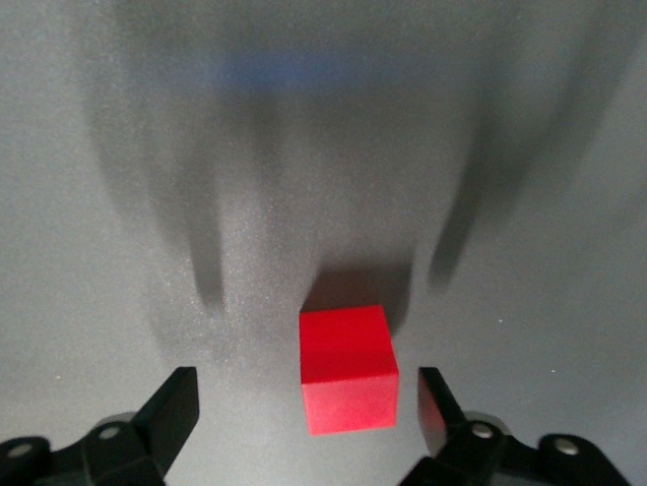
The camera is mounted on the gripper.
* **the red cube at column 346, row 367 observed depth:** 137mm
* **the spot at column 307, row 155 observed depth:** 123mm
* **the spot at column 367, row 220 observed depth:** 138mm
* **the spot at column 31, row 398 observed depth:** 181mm
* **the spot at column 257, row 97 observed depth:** 112mm
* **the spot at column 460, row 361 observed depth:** 187mm
